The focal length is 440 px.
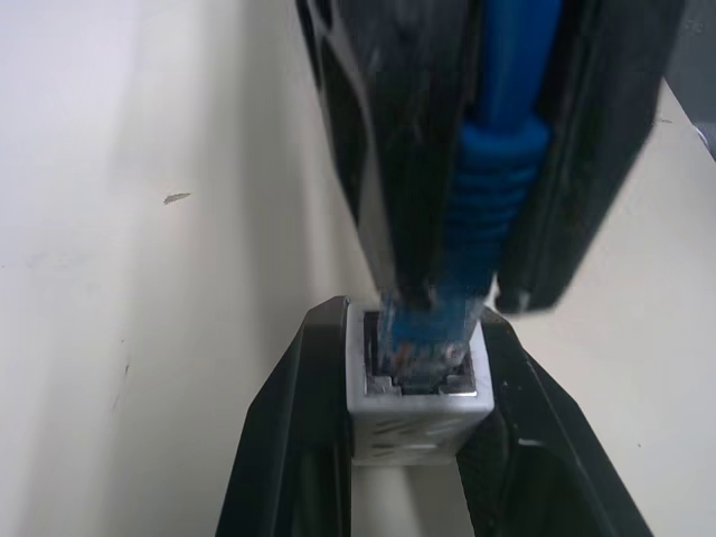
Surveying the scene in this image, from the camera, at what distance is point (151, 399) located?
0.096m

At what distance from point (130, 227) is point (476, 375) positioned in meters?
0.098

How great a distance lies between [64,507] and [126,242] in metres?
0.062

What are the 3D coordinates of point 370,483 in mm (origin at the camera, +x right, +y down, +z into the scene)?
(2, 42, 85)

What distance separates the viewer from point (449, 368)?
6.4cm

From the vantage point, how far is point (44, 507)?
0.085 meters

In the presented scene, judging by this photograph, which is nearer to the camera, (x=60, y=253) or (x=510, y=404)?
(x=510, y=404)

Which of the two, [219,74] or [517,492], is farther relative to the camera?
[219,74]

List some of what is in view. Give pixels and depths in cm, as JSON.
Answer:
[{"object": "small white boxy coupler", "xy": [416, 408], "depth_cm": 6.3}]

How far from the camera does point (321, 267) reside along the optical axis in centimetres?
11.5

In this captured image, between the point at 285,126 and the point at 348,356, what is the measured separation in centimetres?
9.5

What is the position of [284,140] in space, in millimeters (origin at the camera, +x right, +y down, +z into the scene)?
(-23, -40, 137)

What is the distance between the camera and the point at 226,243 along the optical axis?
0.117 m

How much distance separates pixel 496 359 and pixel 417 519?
3.8 cm

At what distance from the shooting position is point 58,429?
92 mm

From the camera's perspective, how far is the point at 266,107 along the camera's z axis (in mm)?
143

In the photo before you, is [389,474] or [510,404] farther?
[389,474]

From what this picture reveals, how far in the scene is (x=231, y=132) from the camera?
0.137 metres
